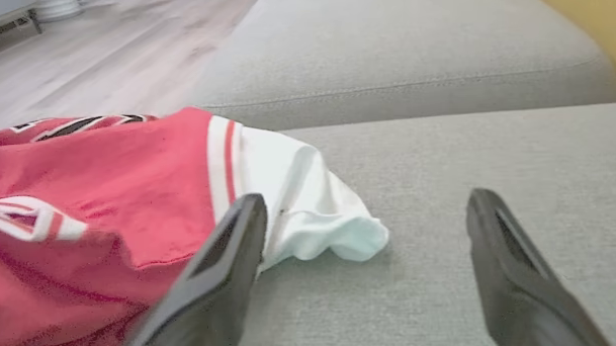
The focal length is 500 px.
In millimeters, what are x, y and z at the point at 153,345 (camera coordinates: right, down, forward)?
(-22, 24, 73)

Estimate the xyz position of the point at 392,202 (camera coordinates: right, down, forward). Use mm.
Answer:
(50, 18, 290)

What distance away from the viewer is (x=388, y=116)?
0.606 metres

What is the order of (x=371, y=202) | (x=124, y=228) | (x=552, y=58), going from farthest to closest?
(x=552, y=58) > (x=371, y=202) > (x=124, y=228)

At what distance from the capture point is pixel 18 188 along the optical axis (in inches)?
10.45

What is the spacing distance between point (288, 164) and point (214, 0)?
3009 mm

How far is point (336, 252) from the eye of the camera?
0.254 m

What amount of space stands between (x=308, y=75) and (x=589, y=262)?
0.453 metres

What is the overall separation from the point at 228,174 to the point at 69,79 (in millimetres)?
2041

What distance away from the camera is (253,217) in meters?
0.102

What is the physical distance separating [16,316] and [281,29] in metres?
0.648

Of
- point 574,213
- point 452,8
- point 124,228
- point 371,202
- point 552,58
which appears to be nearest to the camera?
point 124,228

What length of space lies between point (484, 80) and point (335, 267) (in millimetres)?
423

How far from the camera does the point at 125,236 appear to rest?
0.221 metres

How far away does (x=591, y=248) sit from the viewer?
0.233m

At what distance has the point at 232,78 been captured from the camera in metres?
0.660

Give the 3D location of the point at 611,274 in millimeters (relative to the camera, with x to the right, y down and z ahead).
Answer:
(140, 47, 216)

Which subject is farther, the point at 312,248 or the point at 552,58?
the point at 552,58

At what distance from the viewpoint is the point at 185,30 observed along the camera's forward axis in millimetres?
2445

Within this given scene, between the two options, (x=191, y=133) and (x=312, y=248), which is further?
(x=191, y=133)

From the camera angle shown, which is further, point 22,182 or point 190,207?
point 22,182

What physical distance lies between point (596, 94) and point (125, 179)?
551 mm

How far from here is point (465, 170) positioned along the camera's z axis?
314 millimetres
